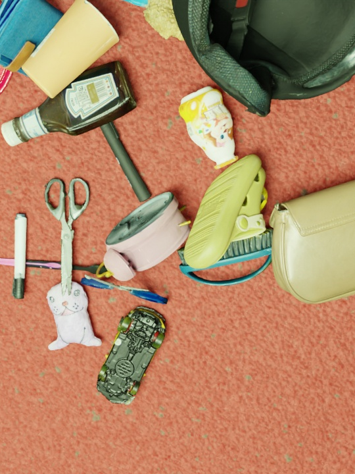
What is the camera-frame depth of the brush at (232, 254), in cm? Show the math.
Opposite edges: (180, 270), (271, 249)
Real span parallel to the image plane ~ 13.4 cm
Span in pixels = sqrt((271 - 180)**2 + (270 - 249)**2) = 93 px
Focal length ~ 600 px
Depth = focal length * real span / span in pixels = 600 * 13.4 / 93 = 86.5 cm
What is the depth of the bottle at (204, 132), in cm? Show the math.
Opposite edges: (193, 92), (227, 165)
Real span parallel to the image plane ~ 11.2 cm
Span in pixels = sqrt((227 - 193)**2 + (165 - 92)**2) = 81 px
Depth = focal length * real span / span in pixels = 600 * 11.2 / 81 = 83.0 cm
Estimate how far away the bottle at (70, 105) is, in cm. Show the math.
Opposite edges: (3, 136), (130, 83)
Real span parallel to the image plane ~ 19.7 cm
Span in pixels = sqrt((130 - 3)**2 + (136 - 83)**2) = 138 px
Depth = focal length * real span / span in pixels = 600 * 19.7 / 138 = 85.7 cm
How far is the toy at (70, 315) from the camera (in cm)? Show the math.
Opposite edges: (74, 281), (74, 343)
Real span parallel to the image plane ~ 9.3 cm
Span in pixels = 343 - 281 = 62 px
Depth = focal length * real span / span in pixels = 600 * 9.3 / 62 = 90.0 cm
